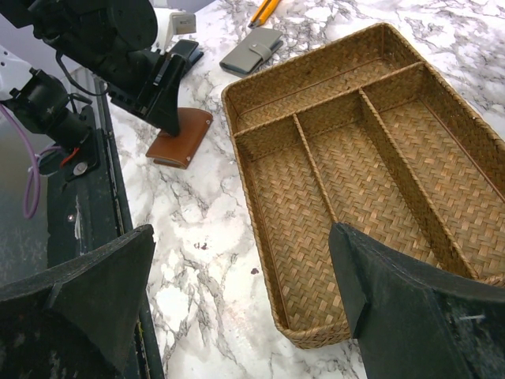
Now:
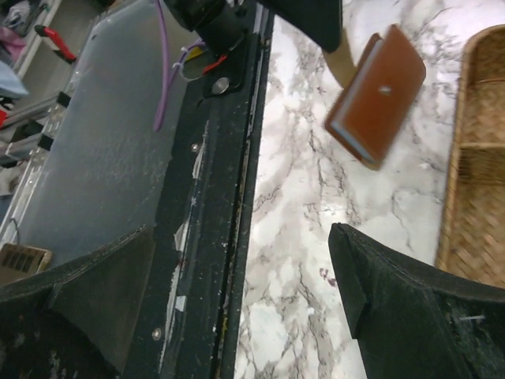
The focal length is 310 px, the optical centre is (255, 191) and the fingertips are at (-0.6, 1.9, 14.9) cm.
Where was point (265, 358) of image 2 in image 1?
[178, 320]
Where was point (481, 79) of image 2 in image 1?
[241, 112]
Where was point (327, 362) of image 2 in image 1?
[218, 293]
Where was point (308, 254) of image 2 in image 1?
[183, 240]
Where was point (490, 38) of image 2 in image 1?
[231, 90]
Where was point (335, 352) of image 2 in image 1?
[220, 284]
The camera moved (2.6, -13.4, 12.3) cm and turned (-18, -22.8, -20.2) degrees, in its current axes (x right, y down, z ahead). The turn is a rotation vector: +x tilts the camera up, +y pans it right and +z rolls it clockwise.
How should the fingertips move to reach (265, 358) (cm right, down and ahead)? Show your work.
In image 1: (178, 320)
Lens distortion: small
With the camera's turn undone = (178, 320) rotated by (18, 22.8, 20.2) degrees = (283, 204)
Parallax in y = 204 - 358 = -154 px
Pixels from centre = 204 - 191 = 13 px
Depth = (focal length · move down - pixels from centre · move ahead) / parallax = (310 · (-13.4) - 13 · 12.3) / (-154) = (-4154 - 159.9) / (-154) = -4313.9 / (-154) = 28.0 cm
Right of the camera = (x - centre x) · depth / focal length = (265 - 255) · 28.0 / 310 = 0.9 cm
Down from the camera = (y - centre y) · depth / focal length = (358 - 191) · 28.0 / 310 = 15.1 cm
From the fingertips = (right, down, depth) - fingertips = (0.9, 15.1, 28.0) - (-0.6, 1.9, 14.9) = (1.5, 13.2, 13.1) cm
Would the fingertips close on that exact spot? no
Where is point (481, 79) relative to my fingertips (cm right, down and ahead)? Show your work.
In image 1: (241, 112)
Lens distortion: small
With the camera's turn undone = (241, 112) rotated by (18, 22.8, 20.2) degrees = (432, 8)
Parallax in y = 8 - 79 = -71 px
Pixels from centre = 8 - 191 = -183 px
Depth = (focal length · move down - pixels from centre · move ahead) / parallax = (310 · (-13.4) - (-183) · 12.3) / (-71) = (-4154 - (-2250.9)) / (-71) = -1903.1 / (-71) = 26.8 cm
Right of the camera ≈ 19.9 cm
Down from the camera ≈ -9.9 cm
From the fingertips = (right, down, depth) - fingertips = (19.9, -9.9, 26.8) - (-0.6, 1.9, 14.9) = (20.5, -11.8, 11.9) cm
Would the fingertips close on that exact spot? no
